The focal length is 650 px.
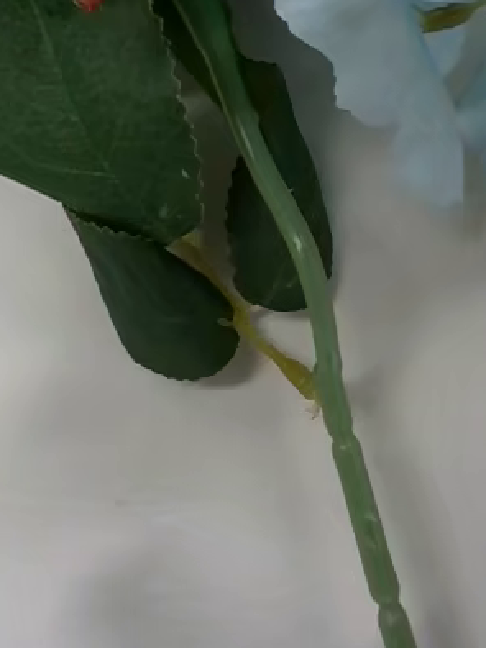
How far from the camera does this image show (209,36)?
0.375 ft

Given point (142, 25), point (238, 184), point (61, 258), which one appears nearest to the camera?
point (142, 25)

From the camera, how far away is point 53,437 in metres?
0.148

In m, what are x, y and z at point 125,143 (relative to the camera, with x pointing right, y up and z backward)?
(-0.020, 0.031, -0.108)

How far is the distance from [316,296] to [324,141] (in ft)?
0.129

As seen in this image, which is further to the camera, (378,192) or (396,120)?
(378,192)

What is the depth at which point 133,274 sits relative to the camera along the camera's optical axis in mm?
126

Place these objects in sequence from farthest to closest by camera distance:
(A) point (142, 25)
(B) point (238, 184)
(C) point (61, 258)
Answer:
(C) point (61, 258), (B) point (238, 184), (A) point (142, 25)

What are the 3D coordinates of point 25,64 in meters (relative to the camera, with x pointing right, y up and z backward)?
(-0.037, 0.044, -0.104)

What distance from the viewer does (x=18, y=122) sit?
110 millimetres

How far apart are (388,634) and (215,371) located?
2.48 inches

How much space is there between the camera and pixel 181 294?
13.0 centimetres

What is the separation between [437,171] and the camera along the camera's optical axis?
12.2 cm

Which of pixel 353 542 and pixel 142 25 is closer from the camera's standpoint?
pixel 142 25

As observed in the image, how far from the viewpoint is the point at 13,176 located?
0.382 ft

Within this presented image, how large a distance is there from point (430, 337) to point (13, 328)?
9.4 centimetres

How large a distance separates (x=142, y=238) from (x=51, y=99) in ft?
0.099

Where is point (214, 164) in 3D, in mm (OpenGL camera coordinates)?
(-7, 37, -147)

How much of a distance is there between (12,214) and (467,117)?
10.8 centimetres

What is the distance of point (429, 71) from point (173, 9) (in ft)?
0.158

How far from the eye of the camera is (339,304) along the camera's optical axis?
142 mm

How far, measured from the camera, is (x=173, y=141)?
0.107 m

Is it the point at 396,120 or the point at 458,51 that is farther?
the point at 458,51
